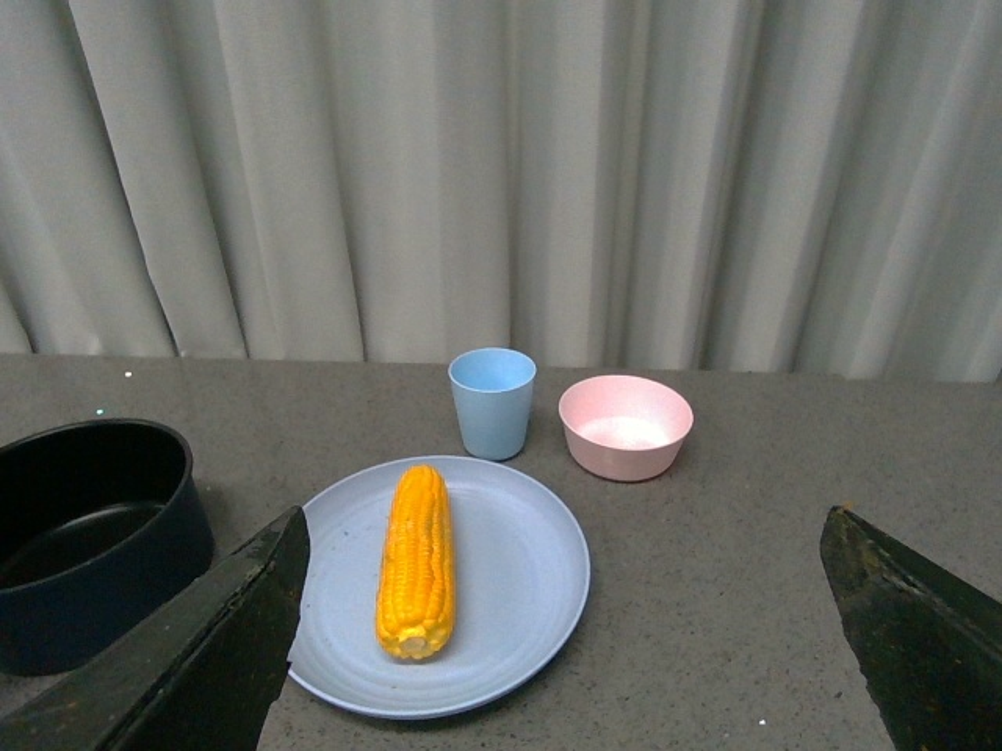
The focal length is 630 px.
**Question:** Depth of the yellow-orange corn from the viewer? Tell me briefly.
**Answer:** Around 40.1 centimetres.

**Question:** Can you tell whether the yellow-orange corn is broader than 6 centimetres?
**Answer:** No.

